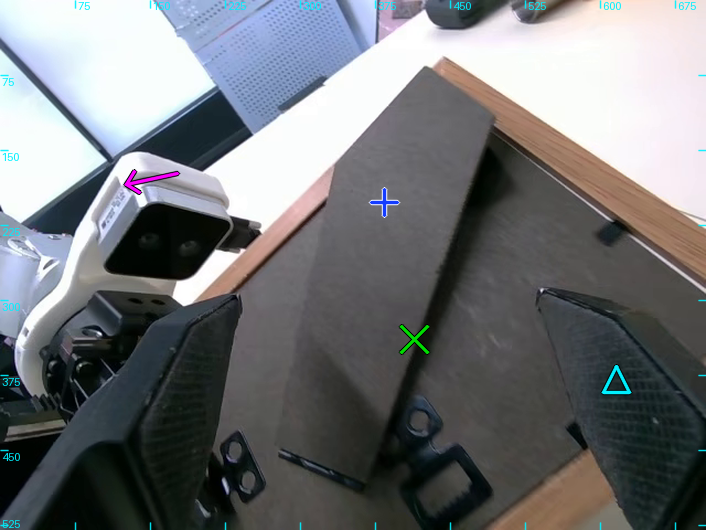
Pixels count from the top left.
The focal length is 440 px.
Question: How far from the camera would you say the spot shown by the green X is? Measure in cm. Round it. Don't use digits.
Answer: fourteen centimetres

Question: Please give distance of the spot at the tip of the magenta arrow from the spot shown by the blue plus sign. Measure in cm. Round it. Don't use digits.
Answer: nine centimetres

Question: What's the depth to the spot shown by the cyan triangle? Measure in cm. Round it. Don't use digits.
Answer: seven centimetres

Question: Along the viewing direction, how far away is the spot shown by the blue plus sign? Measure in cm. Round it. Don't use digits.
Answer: sixteen centimetres

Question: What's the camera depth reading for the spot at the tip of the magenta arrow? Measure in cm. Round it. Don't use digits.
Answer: sixteen centimetres

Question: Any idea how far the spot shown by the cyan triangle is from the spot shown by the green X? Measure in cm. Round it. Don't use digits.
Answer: seven centimetres

